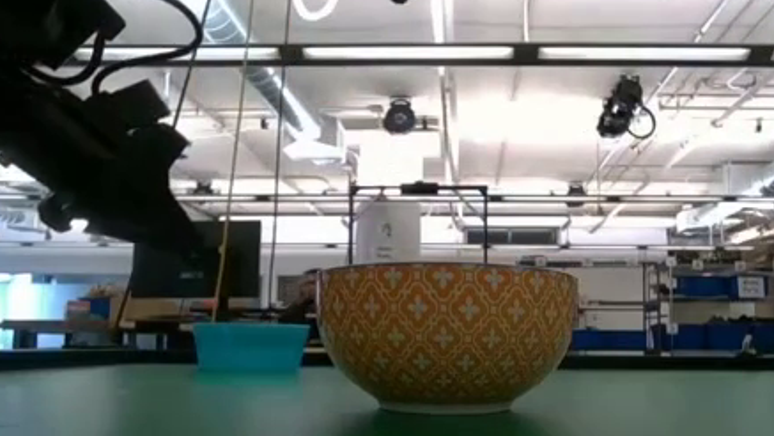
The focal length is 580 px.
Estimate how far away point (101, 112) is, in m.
0.429
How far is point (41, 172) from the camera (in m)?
0.414
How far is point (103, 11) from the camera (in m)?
0.406
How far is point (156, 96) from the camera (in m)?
0.464
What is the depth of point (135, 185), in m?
0.383
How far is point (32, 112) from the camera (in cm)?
39.6
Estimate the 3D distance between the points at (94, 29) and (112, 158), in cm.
10.7
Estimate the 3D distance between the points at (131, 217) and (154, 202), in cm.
2.8
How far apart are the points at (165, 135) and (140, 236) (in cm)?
12.7
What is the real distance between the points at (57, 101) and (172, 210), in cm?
10.4
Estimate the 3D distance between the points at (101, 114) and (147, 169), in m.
0.083
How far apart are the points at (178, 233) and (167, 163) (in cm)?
8.5
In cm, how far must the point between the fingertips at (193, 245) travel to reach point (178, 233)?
3.6
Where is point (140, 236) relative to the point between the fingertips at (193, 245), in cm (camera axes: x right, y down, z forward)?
-3.8, -0.7, -1.5
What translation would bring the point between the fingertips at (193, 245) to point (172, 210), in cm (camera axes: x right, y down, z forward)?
0.1, -2.6, -4.0
